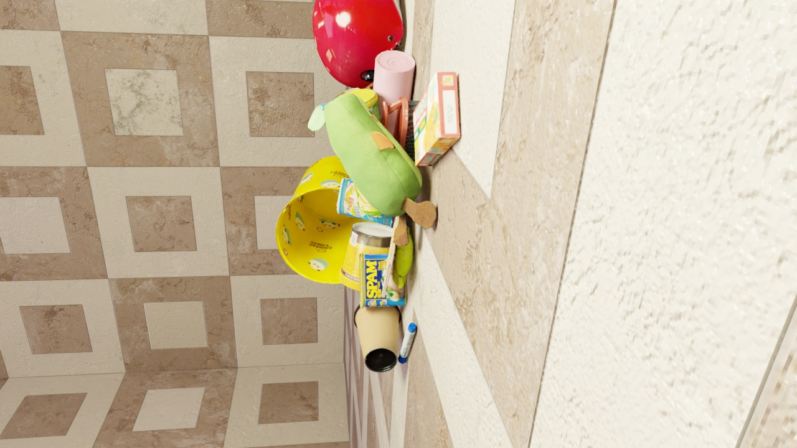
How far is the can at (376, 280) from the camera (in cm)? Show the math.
Edges: (382, 253), (382, 306)
True size parallel to the image plane: about 9.8 cm
Apparent size = 306 - 253 = 53 px
Focal length: about 570 px
Depth = focal length * true size / apparent size = 570 * 9.8 / 53 = 105.4 cm
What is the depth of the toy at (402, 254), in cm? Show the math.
Edges: (408, 227), (400, 290)
True size parallel to the image plane: about 10.7 cm
Apparent size = sqrt((408 - 400)^2 + (290 - 227)^2) = 64 px
Depth = focal length * true size / apparent size = 570 * 10.7 / 64 = 95.3 cm
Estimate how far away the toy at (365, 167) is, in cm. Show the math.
Edges: (331, 100), (429, 228)
True size parallel to the image plane: about 23.5 cm
Apparent size = sqrt((429 - 331)^2 + (228 - 100)^2) = 161 px
Depth = focal length * true size / apparent size = 570 * 23.5 / 161 = 83.2 cm
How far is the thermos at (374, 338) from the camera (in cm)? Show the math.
Edges: (377, 307), (377, 372)
True size parallel to the image plane: about 12.3 cm
Apparent size = 372 - 307 = 65 px
Depth = focal length * true size / apparent size = 570 * 12.3 / 65 = 107.9 cm
